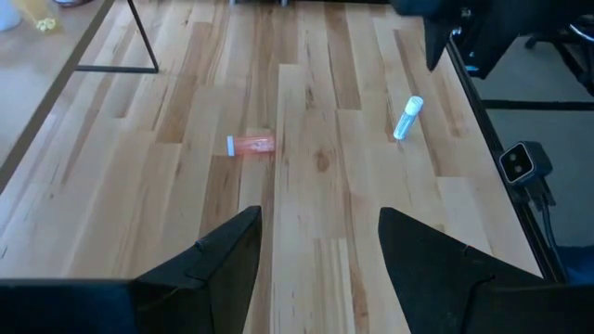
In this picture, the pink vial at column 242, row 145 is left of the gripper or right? left
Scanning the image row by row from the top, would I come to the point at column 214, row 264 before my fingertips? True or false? false
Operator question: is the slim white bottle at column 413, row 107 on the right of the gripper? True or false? true
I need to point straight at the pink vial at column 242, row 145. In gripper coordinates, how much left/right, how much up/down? 9.1 centimeters left / 5.8 centimeters down
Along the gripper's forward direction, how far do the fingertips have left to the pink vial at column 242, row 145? approx. 31.7 centimeters
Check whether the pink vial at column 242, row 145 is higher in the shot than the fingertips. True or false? true
